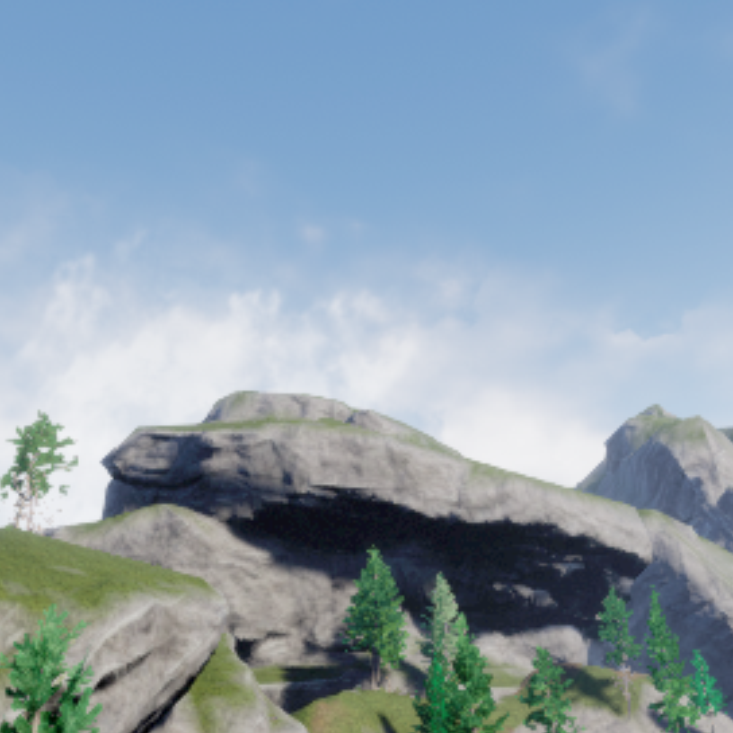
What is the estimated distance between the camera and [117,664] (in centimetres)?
4101

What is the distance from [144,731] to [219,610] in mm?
7443

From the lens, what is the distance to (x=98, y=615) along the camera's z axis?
4207cm

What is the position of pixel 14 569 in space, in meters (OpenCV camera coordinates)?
(-16.82, 10.49, 46.62)

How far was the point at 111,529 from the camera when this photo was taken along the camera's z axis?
266 feet

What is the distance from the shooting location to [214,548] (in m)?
81.3

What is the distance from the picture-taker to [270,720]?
55919 mm

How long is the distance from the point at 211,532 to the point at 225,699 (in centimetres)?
2772

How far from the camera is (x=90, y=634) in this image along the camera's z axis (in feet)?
134

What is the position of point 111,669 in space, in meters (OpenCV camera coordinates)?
(-10.80, 13.79, 40.62)

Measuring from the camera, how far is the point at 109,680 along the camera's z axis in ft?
135

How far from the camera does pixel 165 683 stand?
45.1m

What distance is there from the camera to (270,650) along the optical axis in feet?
267

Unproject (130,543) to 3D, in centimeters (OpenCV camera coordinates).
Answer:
(-1947, 1595, 7962)
